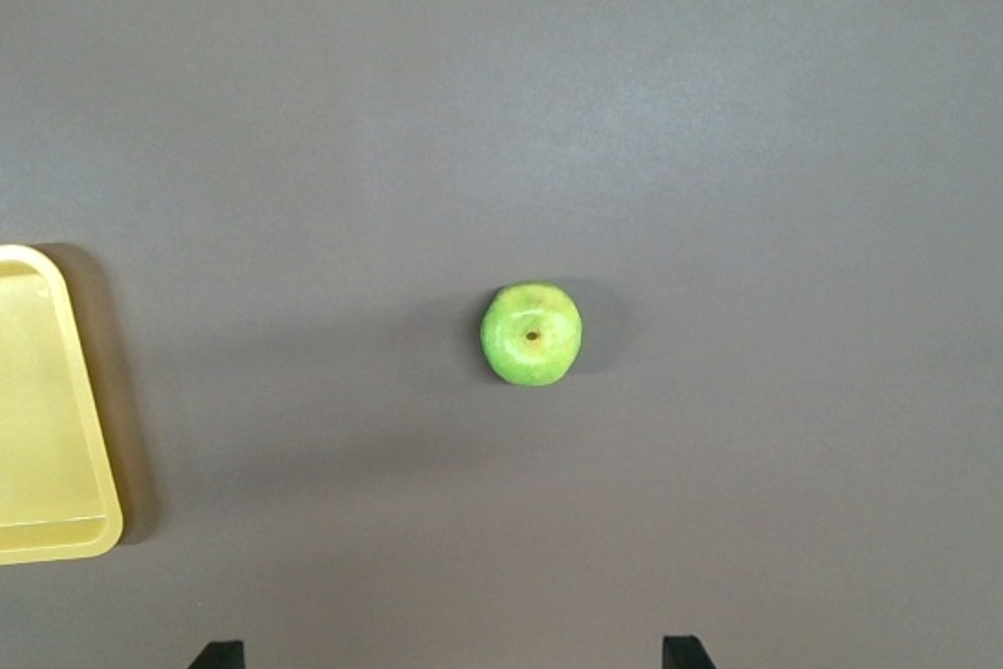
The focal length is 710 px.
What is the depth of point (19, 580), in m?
0.640
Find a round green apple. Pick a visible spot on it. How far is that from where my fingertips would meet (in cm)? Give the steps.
Where the fingertips would meet: at (454, 651), depth ≈ 16.4 cm
Round green apple: at (530, 326), depth ≈ 51.2 cm
Ahead = object depth - fingertip depth = 51.2 - 16.4 = 34.8 cm
Right of the fingertips ≈ 3.2 cm
Down from the fingertips ≈ -10.9 cm
Straight-line distance = √(ahead² + right² + down²) = √(34.8² + 3.2² + (-10.9)²) = 36.6 cm
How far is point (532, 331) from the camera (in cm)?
51.4
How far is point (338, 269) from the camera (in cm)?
56.7
